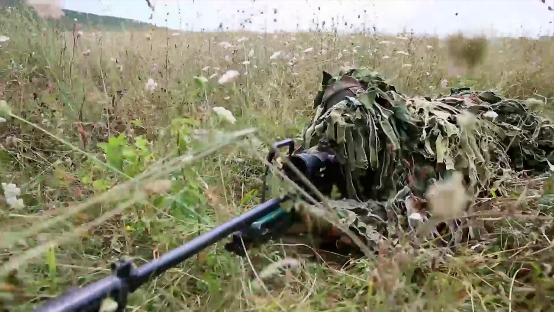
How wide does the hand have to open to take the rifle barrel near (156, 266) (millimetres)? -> 18 mm
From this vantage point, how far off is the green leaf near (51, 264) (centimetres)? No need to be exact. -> 82 cm
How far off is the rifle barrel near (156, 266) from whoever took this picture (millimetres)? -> 719 mm
